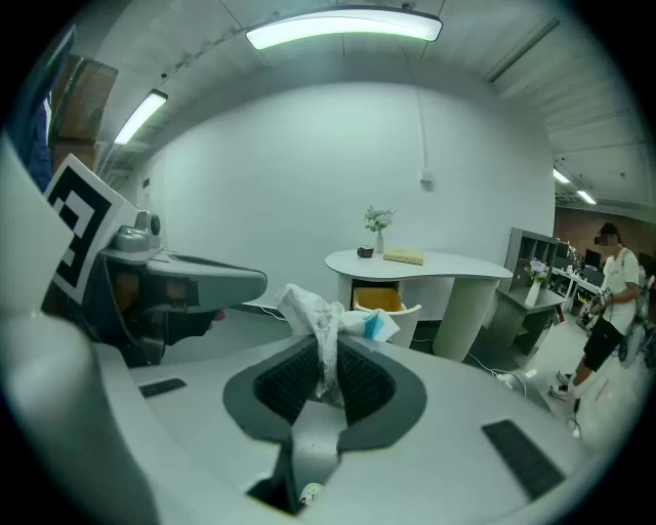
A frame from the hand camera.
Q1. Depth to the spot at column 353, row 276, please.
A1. 67.0 cm

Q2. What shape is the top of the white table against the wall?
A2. It has a rounded, curving outline, a bit like a kidney bean.

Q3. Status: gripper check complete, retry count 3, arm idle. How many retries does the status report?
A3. 3 retries

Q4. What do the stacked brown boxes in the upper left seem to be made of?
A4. They look like they are made of cardboard.

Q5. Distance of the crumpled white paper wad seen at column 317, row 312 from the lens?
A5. 11.0 cm

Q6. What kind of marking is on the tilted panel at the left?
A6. It has a blocky black-and-white square pattern, like a printed visual marker.

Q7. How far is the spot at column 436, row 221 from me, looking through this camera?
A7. 106.3 cm

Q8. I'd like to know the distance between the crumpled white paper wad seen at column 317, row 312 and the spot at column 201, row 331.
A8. 13.1 cm

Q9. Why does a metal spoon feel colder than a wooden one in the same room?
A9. Metal conducts heat away from your hand faster than wood does.

